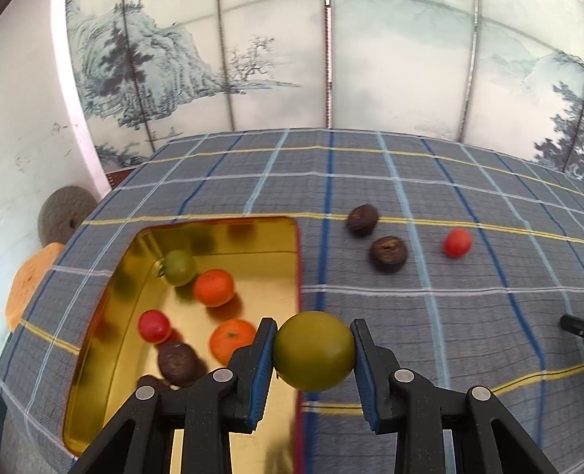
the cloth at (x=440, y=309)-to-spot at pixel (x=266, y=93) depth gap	28.4 in.
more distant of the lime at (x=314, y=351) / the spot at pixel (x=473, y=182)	The spot at pixel (x=473, y=182).
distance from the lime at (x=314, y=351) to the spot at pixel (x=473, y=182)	17.5 in.
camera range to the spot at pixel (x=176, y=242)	10.4 in.
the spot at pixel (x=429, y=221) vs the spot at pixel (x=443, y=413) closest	The spot at pixel (x=443, y=413).
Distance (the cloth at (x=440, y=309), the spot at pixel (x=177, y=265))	9.8 in.
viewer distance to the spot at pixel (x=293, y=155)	18.3 in.
